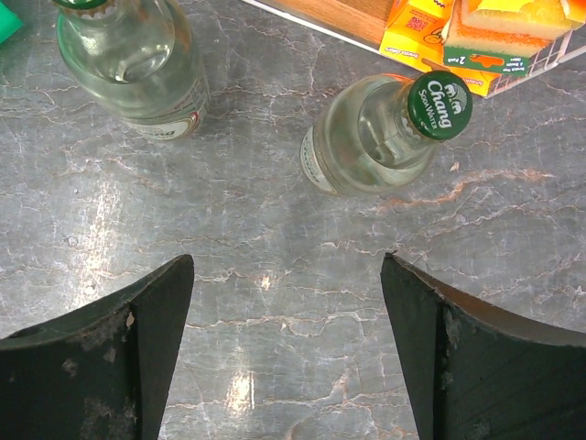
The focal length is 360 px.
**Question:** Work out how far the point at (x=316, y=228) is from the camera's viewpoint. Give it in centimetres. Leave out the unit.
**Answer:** 30.4

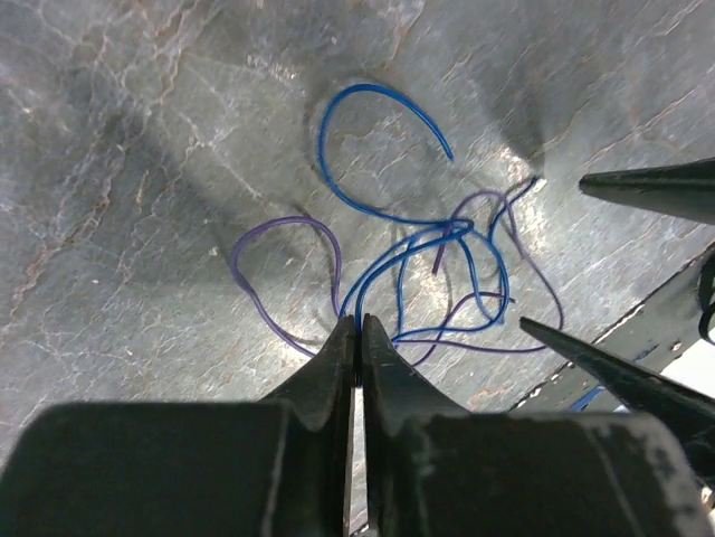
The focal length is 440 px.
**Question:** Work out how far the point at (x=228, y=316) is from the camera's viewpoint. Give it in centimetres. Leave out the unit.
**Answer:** 15.3

